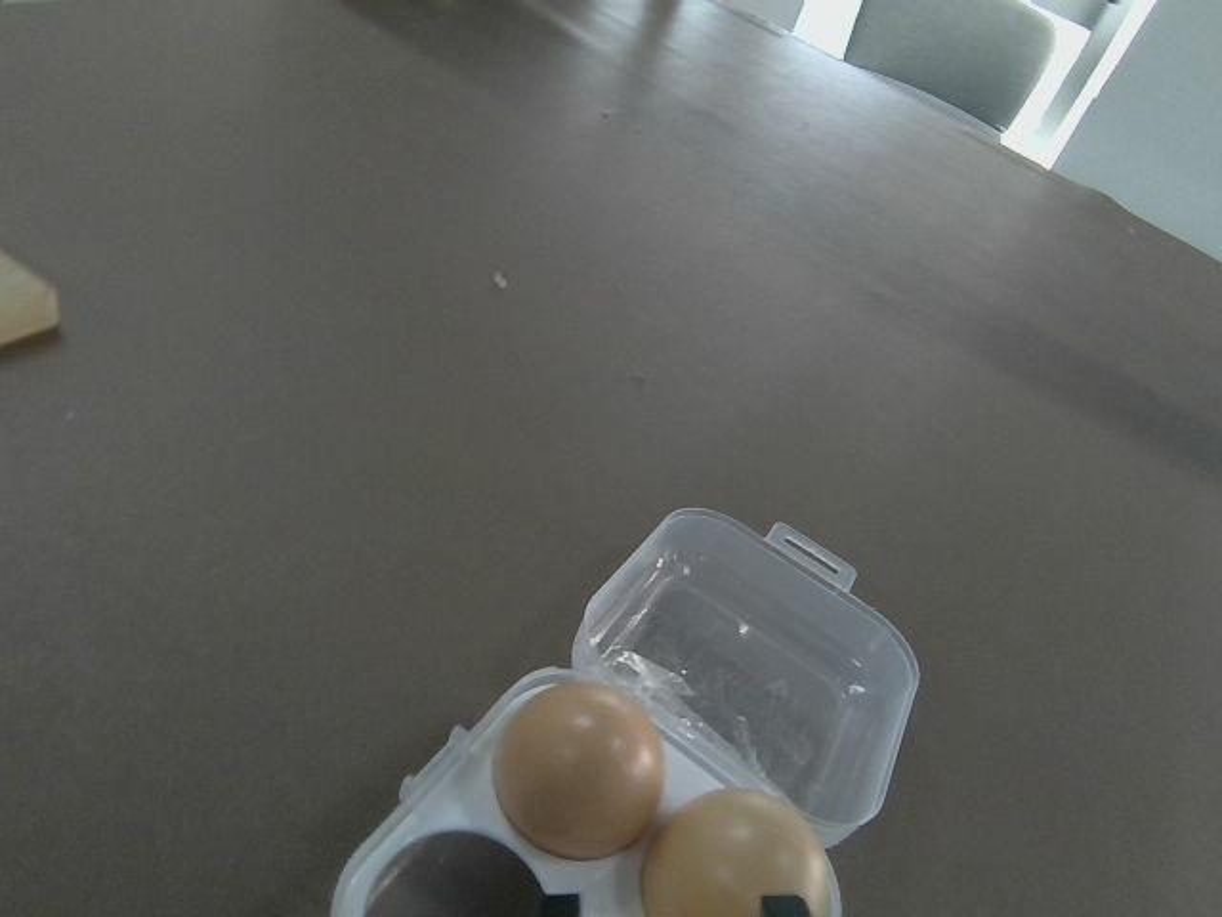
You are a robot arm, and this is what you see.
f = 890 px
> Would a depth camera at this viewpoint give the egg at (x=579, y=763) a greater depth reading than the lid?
no
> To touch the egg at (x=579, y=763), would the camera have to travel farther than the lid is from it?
no
